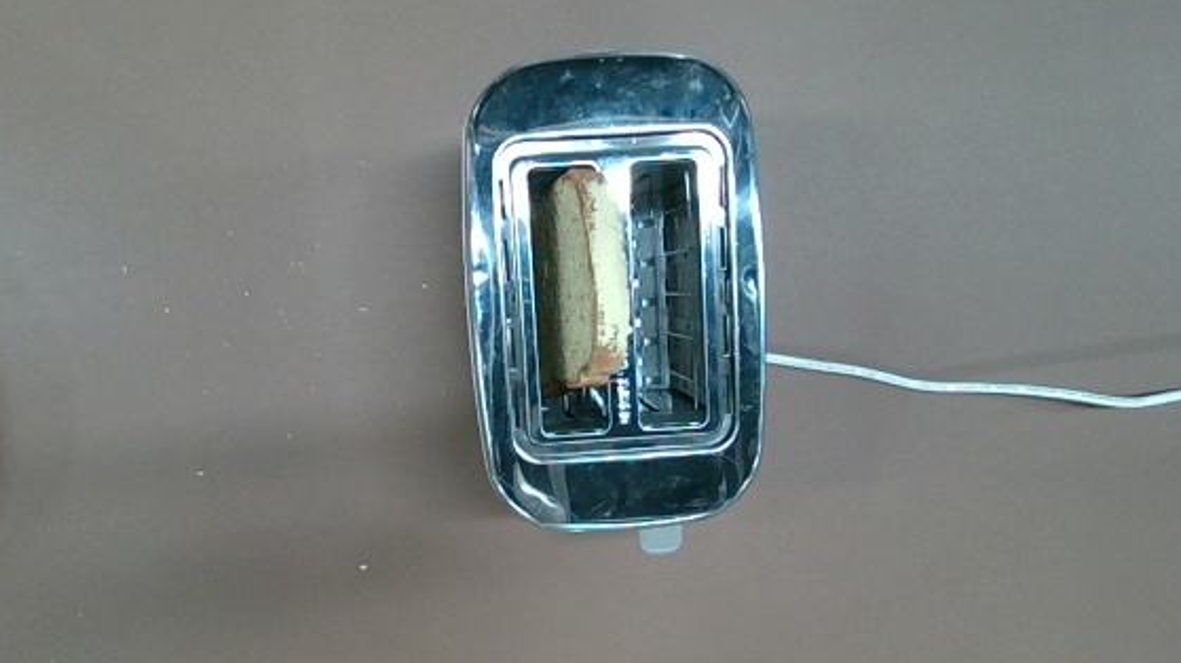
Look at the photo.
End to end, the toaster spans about 24.3cm.
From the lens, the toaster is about 43.1cm away.
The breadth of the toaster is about 15.2cm.
